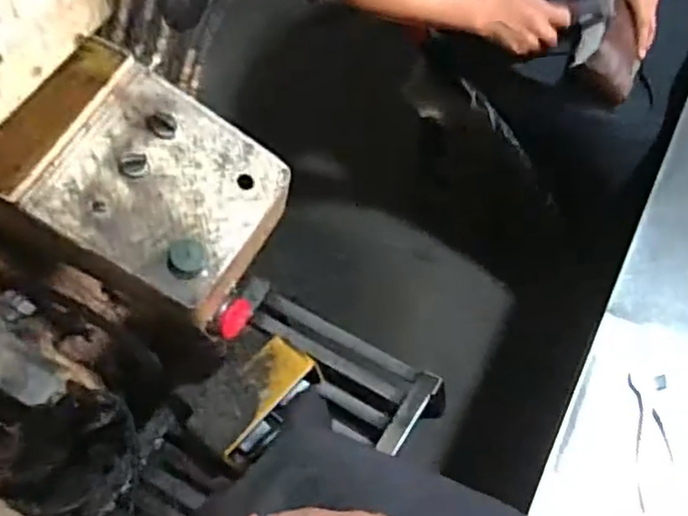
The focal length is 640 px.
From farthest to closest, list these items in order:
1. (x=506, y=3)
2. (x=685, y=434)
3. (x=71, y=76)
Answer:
(x=506, y=3), (x=71, y=76), (x=685, y=434)

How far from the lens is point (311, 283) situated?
5.168 ft

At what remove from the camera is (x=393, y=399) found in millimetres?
1263

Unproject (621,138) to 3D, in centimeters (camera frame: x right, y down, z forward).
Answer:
(44.2, -18.9, 99.1)

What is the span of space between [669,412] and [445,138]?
2.410 ft

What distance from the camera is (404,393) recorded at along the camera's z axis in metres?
1.262

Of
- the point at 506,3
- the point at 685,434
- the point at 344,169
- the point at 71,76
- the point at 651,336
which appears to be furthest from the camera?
the point at 344,169

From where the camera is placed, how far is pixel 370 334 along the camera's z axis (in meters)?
1.531

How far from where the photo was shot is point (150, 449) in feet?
4.209

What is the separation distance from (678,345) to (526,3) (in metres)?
0.549

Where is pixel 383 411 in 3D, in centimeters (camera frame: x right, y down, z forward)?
(8.0, 30.7, 125.6)

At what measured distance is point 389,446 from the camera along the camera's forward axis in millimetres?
1217

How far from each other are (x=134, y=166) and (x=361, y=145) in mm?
652

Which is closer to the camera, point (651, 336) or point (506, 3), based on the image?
point (651, 336)

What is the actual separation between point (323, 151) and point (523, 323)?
57.4 cm

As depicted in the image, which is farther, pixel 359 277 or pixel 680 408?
pixel 359 277

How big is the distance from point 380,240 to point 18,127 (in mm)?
790

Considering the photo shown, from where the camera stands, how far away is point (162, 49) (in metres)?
0.948

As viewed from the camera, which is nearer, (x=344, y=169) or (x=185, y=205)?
(x=185, y=205)

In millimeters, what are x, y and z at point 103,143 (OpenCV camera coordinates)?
(-273, -128, 849)

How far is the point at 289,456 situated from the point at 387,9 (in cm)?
68.3

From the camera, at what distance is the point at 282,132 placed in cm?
150.3

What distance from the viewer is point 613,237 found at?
1.055 meters
